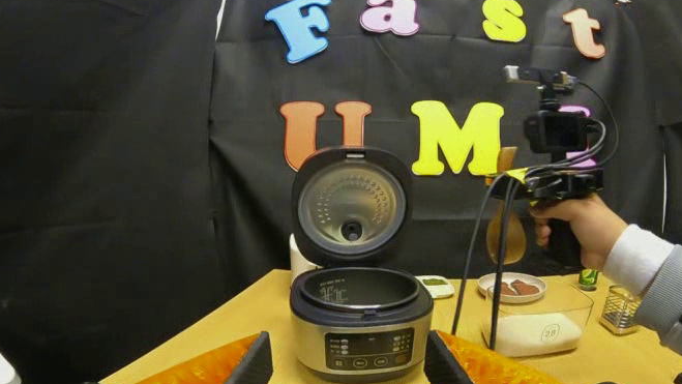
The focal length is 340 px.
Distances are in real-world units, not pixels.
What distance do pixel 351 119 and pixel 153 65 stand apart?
2.340 feet

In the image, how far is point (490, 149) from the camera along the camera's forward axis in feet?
3.512

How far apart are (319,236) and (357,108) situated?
26.73 inches

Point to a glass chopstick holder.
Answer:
(618,308)

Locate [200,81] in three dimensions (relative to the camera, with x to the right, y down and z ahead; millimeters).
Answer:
(-517, -456, 1063)

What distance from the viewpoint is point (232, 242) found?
1.132 metres

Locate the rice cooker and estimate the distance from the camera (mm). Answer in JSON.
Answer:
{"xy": [359, 326], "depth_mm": 405}

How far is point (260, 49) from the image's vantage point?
1139mm

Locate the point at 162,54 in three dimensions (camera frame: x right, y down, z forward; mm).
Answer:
(-601, -520, 896)

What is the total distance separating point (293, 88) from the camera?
3.704ft

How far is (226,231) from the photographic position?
3.713ft

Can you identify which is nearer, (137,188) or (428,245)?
(137,188)

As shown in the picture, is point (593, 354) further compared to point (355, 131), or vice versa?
point (355, 131)

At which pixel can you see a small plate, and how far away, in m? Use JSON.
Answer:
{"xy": [511, 288], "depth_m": 0.748}

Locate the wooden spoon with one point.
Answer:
[513, 233]

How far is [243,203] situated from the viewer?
1124 millimetres

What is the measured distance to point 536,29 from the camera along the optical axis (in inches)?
40.26

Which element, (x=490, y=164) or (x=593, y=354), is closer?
(x=593, y=354)

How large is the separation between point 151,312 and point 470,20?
1635 millimetres

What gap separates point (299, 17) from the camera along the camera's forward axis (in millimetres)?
1124

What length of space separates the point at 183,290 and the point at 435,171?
0.975m
